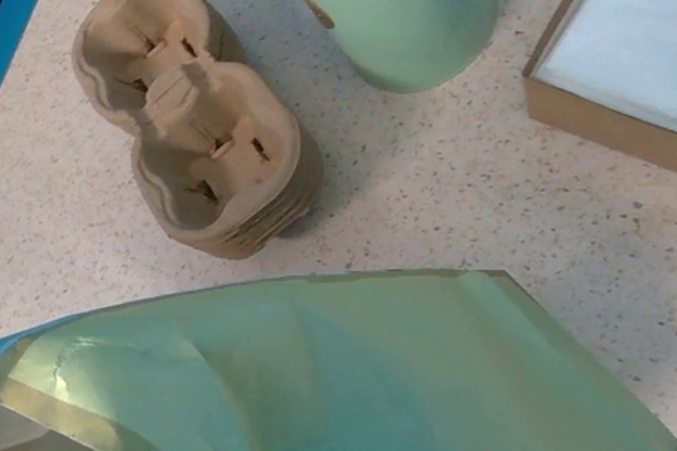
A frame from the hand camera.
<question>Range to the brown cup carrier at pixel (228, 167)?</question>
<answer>40.0 centimetres</answer>
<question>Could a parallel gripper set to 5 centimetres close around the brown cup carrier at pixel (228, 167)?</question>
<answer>no</answer>
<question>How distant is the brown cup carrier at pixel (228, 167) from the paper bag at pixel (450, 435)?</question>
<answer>29.4 centimetres</answer>
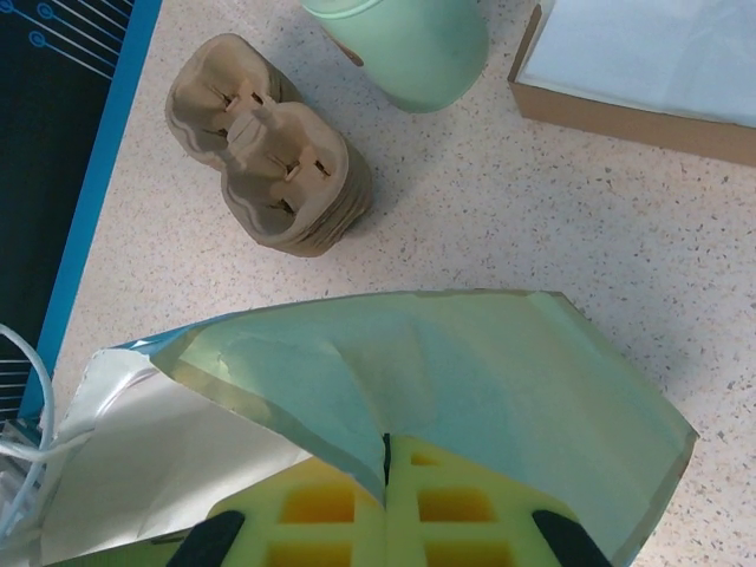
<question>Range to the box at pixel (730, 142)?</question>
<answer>28.0 centimetres</answer>
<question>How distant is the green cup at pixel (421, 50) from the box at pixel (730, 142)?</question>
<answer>21.1 centimetres</answer>
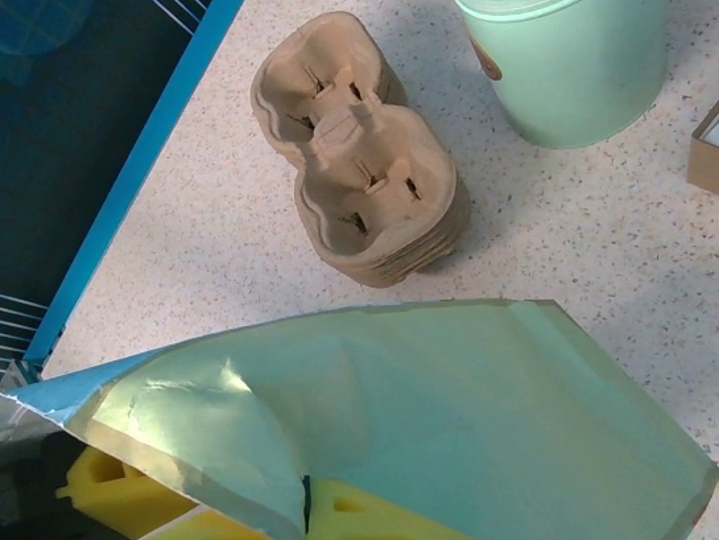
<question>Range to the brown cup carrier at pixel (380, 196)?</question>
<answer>38.7 centimetres</answer>
